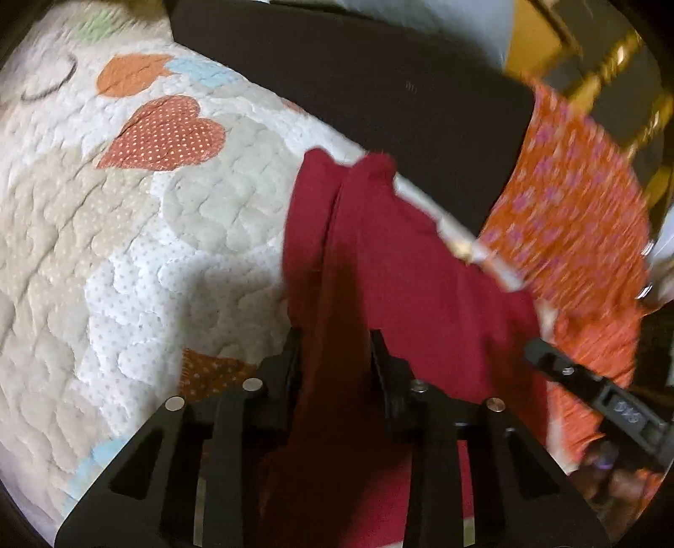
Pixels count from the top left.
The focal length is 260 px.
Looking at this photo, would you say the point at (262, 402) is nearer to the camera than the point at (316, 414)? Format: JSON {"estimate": true}
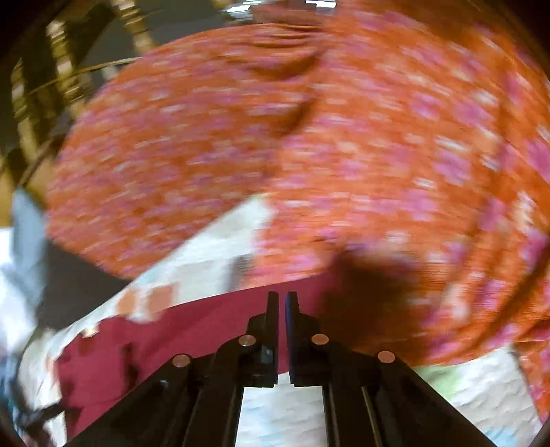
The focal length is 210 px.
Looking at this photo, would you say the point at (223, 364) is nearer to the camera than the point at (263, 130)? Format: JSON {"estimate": true}
